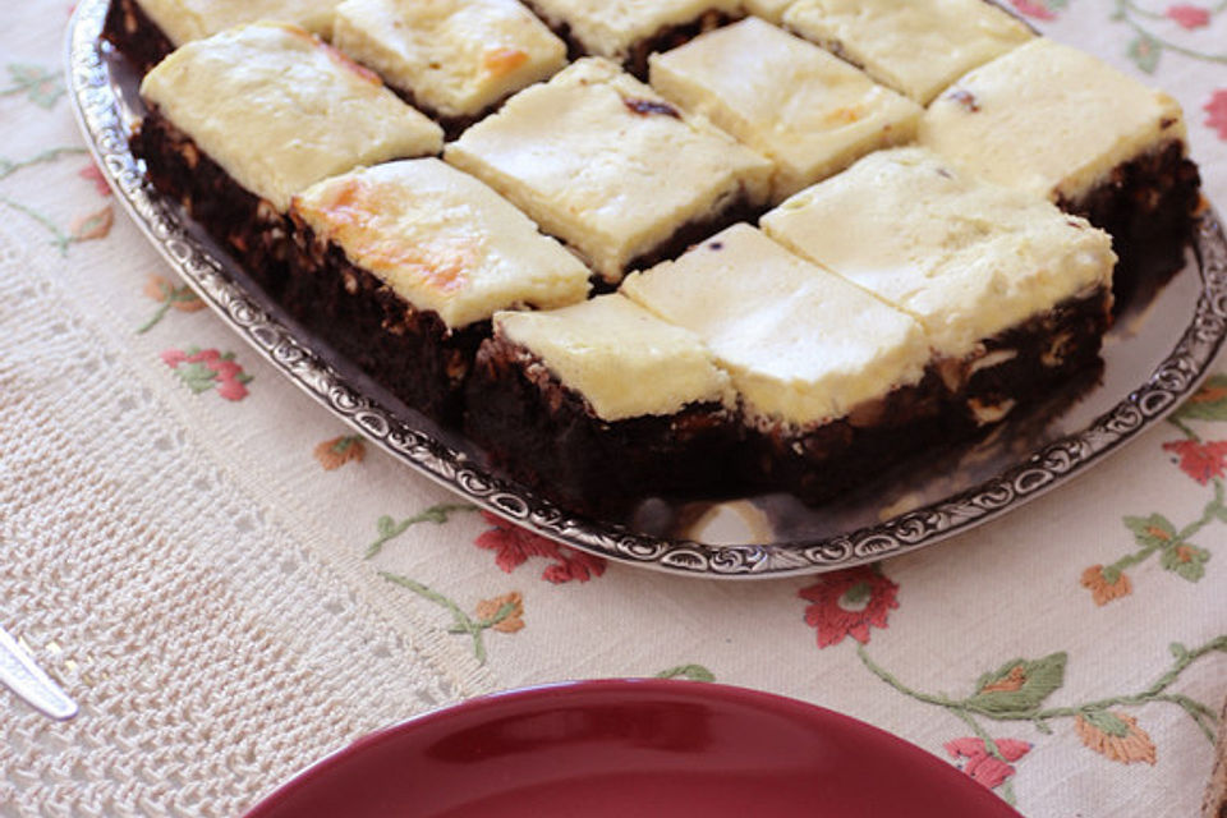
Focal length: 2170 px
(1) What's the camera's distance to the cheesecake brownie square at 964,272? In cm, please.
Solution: 36.8cm
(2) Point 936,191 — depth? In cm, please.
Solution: 38.6cm
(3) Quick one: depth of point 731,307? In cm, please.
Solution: 36.9cm
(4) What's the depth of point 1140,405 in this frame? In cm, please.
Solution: 37.3cm
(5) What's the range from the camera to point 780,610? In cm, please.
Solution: 35.4cm
